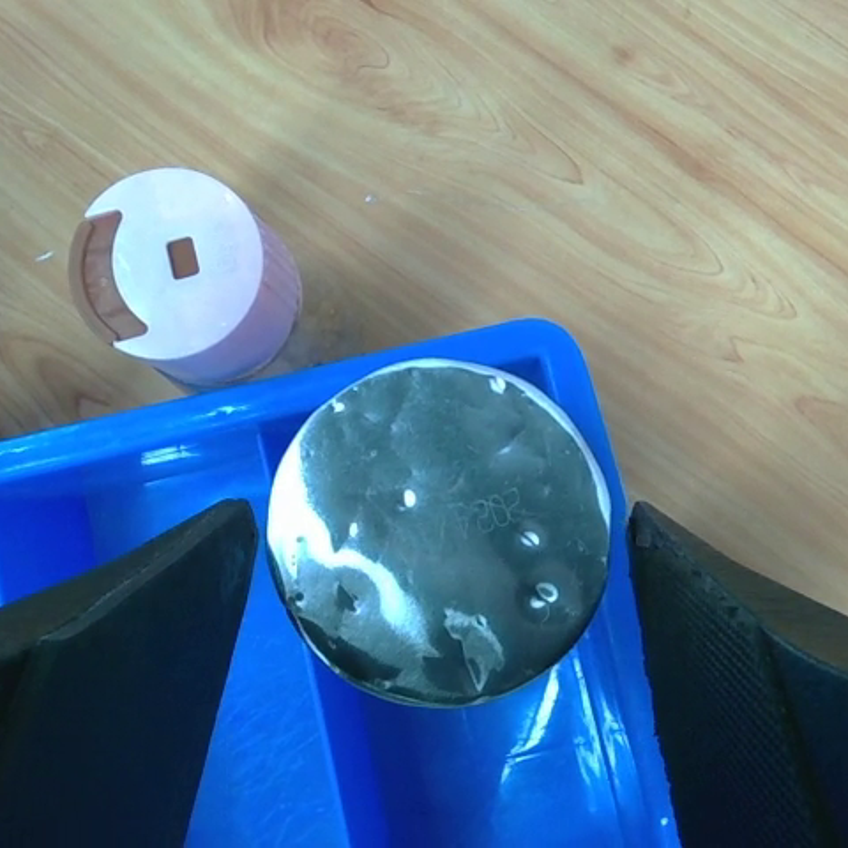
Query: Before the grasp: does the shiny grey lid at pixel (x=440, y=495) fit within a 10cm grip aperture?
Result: yep
